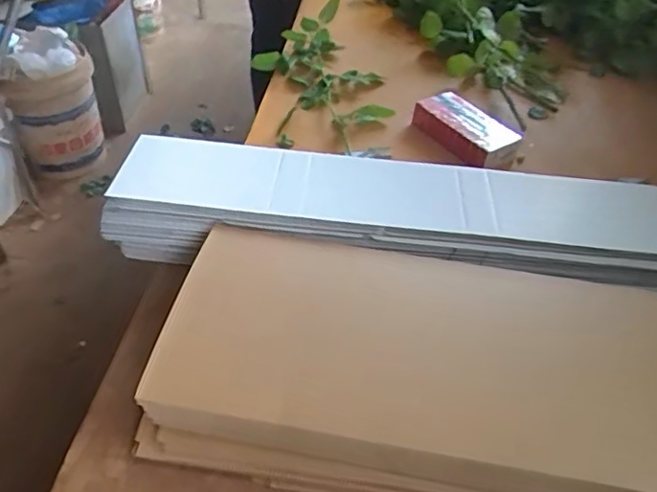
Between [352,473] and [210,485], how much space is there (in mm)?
118

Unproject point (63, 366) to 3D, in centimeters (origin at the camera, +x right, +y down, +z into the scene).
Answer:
(-63.2, 28.7, 140.9)

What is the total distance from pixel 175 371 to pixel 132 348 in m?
0.10

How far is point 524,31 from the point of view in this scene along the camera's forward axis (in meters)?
1.20

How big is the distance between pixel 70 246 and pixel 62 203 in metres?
0.20

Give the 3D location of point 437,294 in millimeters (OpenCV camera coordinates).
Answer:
(102, 45, 554)

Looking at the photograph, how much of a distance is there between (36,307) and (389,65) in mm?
1031

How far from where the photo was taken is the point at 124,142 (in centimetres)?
204.5

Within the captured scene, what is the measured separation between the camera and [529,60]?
1101 mm

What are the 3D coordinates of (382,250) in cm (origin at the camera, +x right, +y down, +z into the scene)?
(5.6, 0.4, 60.9)

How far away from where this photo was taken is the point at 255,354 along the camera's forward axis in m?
0.50

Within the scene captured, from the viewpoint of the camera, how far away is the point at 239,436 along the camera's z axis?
47.6cm

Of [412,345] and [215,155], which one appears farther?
[215,155]

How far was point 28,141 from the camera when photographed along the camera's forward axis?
172.3 centimetres

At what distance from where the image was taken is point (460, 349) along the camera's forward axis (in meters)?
0.51

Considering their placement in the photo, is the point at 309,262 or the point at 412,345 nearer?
the point at 412,345

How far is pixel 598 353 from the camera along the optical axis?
513 millimetres

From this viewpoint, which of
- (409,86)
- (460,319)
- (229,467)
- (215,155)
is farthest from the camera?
(409,86)

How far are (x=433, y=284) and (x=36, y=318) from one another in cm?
120.0

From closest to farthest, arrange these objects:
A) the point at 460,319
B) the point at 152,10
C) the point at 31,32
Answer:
the point at 460,319
the point at 31,32
the point at 152,10

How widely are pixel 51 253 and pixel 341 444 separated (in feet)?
4.64

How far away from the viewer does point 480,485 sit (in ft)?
1.51

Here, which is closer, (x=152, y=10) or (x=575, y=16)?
(x=575, y=16)
